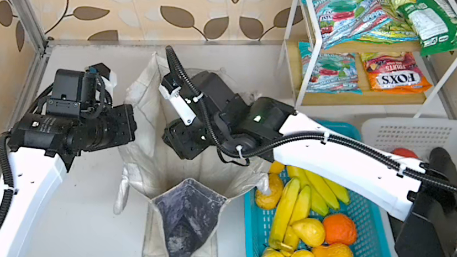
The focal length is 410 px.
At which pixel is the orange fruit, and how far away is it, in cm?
(337, 227), 81.9 cm
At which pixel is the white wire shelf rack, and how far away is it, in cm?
(361, 43), 76.6 cm
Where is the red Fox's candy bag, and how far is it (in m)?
(390, 74), 0.913 m
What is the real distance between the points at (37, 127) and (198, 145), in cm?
27.2
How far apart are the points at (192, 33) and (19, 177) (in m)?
0.82
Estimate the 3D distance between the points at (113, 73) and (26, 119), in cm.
22.0
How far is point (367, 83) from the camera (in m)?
0.93
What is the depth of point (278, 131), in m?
0.55
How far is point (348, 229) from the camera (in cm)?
81.5
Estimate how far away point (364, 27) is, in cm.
72.6
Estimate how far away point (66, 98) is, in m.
0.58
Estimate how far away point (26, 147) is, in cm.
50.6
